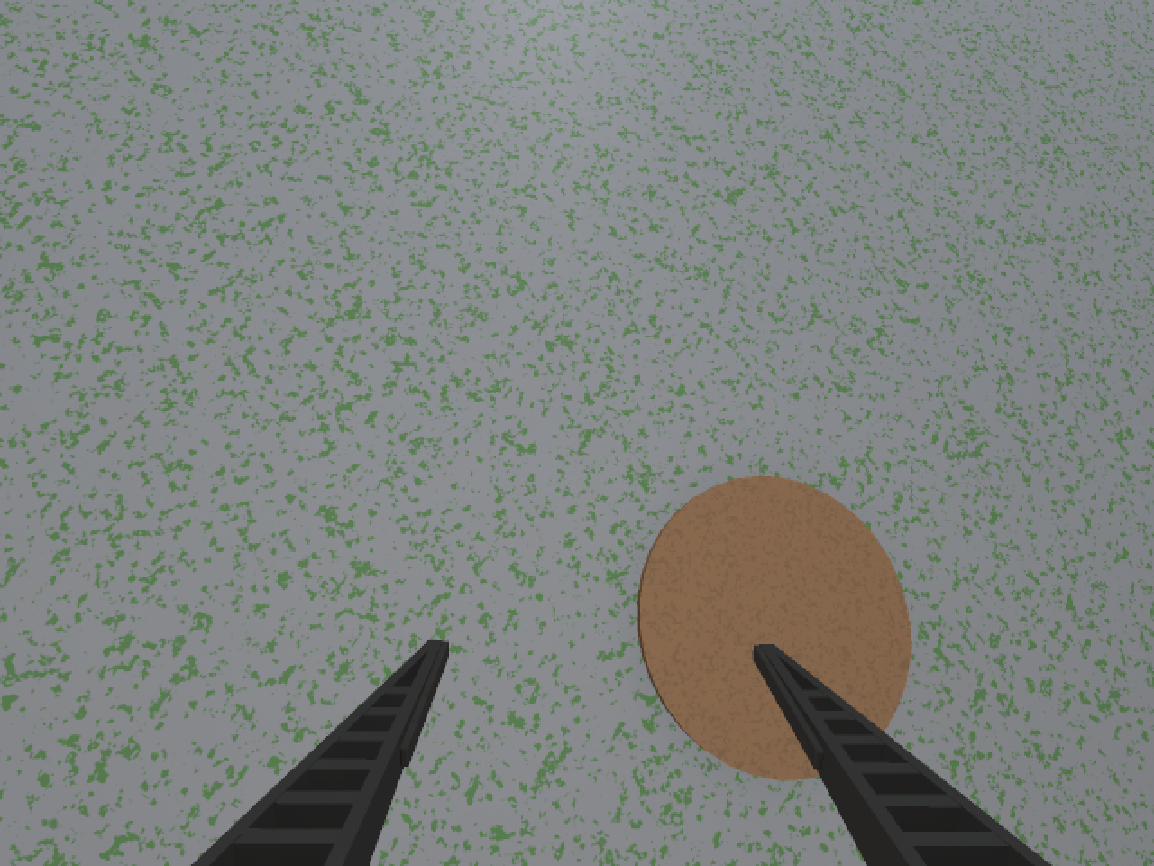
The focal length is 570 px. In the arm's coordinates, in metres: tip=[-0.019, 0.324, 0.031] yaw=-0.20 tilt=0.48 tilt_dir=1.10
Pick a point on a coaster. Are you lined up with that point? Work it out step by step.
Coaster: pixel (781, 594)
Going straight down, the gripper lands at: (574, 638)
Offset right in the image ≈ 0.073 m
Offset up in the image ≈ 0.016 m
Image right, in the arm's axes = (cos(yaw), sin(yaw)) = (cos(-0.20), sin(-0.20)) = (0.980, -0.199)
Image up, in the arm's axes = (-sin(yaw), cos(yaw)) = (0.199, 0.980)
Move = offset right × image right + offset up × image up = 0.073 × (0.980, -0.199) + 0.016 × (0.199, 0.980) = (0.075, 0.001) m
New position = tip + move = (-0.019, 0.324) + (0.075, 0.001) = (0.056, 0.325) m
Distance to move = √(0.075² + 0.001²) = 0.075 m
Lined up (within 0.02 m)? 0.075 ≥ 0.02, so no
